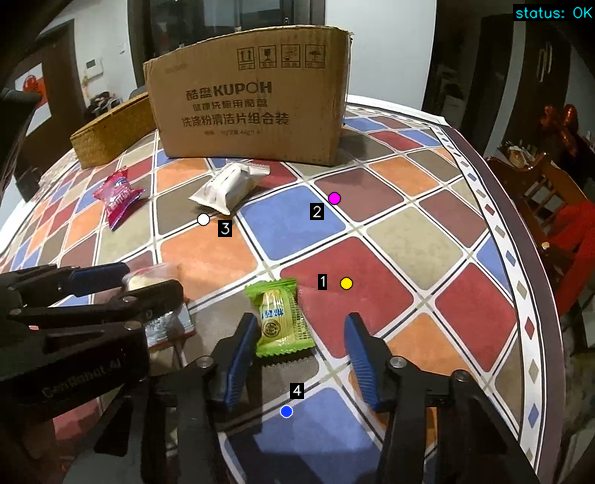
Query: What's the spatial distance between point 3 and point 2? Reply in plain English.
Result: Taking depth into account, point 3 and point 2 are 5 inches apart.
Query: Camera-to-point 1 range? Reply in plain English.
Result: Point 1 appears at a camera distance of 6 inches.
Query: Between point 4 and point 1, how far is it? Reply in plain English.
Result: Measured in 3D, the distance from point 1 to point 4 is 3 inches.
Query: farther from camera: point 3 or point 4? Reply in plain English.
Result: Measured from the camera, the farther of point 3 and point 4 is point 3.
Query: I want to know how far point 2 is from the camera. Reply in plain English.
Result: The distance from the camera to point 2 is 8 inches.
